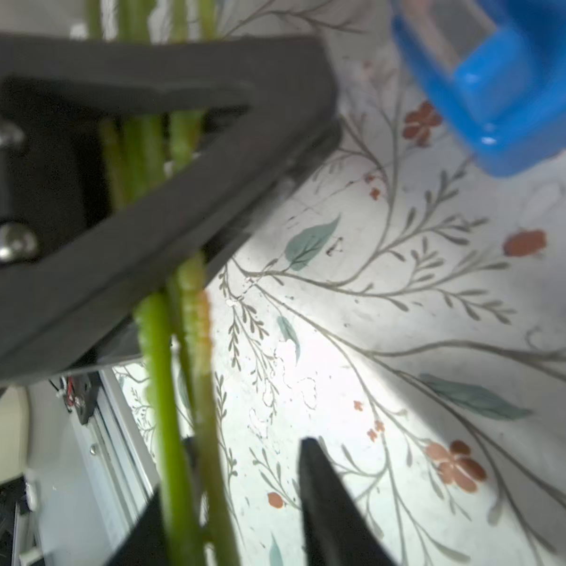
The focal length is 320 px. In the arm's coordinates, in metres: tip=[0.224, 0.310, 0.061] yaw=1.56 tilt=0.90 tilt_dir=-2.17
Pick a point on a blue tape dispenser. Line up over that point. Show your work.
Blue tape dispenser: at (530, 71)
Where the gripper would land: (342, 409)
Offset right in the picture ≈ 0.061 m
Offset up in the picture ≈ 0.087 m
Picture right, in the arm's axes = (cos(yaw), sin(yaw)) = (cos(1.56), sin(1.56)) = (0.011, 1.000)
Picture up, in the arm's axes = (-sin(yaw), cos(yaw)) = (-1.000, 0.011)
Move = offset right * picture right + offset up * picture up = 0.061 * (0.011, 1.000) + 0.087 * (-1.000, 0.011) = (-0.086, 0.062) m
Goal = tip + move = (0.224, 0.310) + (-0.086, 0.062) = (0.138, 0.372) m
Length of the move = sqrt((-0.086)^2 + 0.062^2) = 0.106 m
Lined up to begin with (within 0.02 m)? 0.106 >= 0.02, so no
